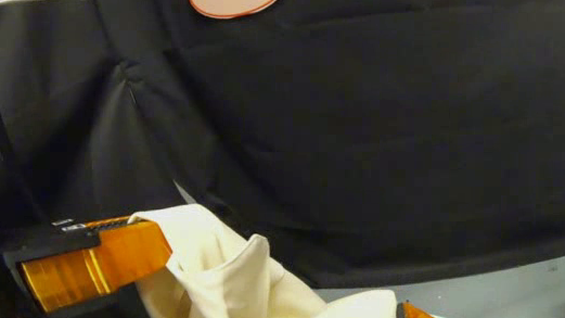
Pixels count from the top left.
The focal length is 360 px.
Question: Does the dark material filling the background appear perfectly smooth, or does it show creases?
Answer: It shows visible creases and wrinkles.

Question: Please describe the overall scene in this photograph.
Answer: A gripper with orange fingers is at the bottom of the view, with a bunched piece of cream fabric between them. Behind it, a black cloth covers most of the background, with a pale grey surface visible at the lower right. Part of a rounded, pinkish-orange item is visible at the top edge.

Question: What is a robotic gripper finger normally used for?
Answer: Grasping and holding objects.

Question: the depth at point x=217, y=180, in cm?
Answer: 101.3

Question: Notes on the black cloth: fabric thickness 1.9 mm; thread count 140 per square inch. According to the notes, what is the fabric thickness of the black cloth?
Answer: 1.9 mm

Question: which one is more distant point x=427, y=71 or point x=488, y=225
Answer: point x=488, y=225

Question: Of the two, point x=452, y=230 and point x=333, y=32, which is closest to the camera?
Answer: point x=333, y=32

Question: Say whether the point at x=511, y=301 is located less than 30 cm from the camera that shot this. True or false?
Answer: False.

